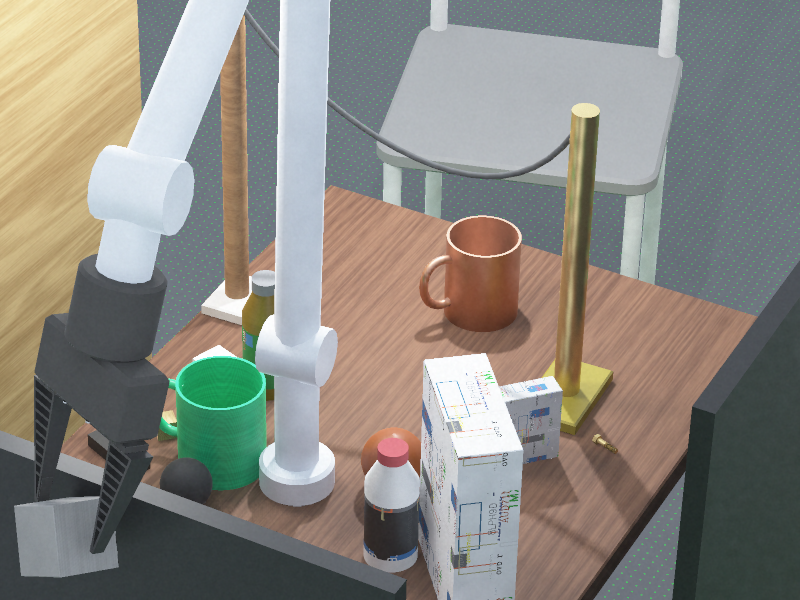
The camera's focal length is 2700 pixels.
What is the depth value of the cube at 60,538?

219 centimetres

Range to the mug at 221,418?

271 centimetres

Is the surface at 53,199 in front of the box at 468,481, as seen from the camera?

No

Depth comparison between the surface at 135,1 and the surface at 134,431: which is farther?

The surface at 135,1

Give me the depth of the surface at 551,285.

307 centimetres

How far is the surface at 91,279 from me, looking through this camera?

211 centimetres

